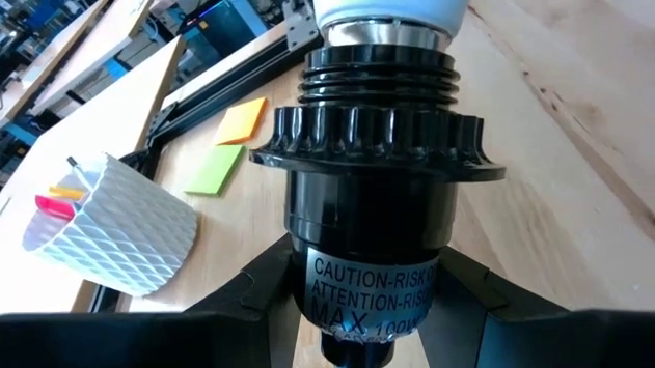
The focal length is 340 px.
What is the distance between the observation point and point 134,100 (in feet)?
2.934

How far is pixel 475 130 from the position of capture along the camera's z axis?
7.3 centimetres

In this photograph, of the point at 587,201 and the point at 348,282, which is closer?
the point at 348,282

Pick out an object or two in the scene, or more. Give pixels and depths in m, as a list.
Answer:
- black socket [373,174]: 0.064 m

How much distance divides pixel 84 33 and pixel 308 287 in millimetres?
3346

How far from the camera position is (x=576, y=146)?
0.235m

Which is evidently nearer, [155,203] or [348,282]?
[348,282]

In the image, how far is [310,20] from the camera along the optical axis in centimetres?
51.5

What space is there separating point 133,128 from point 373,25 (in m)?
0.845

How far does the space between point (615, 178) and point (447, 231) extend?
205 millimetres

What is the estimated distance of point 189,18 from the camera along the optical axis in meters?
2.138

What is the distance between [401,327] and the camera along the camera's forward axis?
76 millimetres

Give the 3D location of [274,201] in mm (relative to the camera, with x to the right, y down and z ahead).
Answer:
(-56, 19, 359)

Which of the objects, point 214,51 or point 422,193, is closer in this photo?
point 422,193

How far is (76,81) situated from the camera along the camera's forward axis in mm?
1849

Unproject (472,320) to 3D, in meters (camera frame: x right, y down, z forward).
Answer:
(0.028, 0.026, 0.063)

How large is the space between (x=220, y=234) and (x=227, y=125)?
189 mm

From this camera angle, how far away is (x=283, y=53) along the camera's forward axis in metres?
0.503
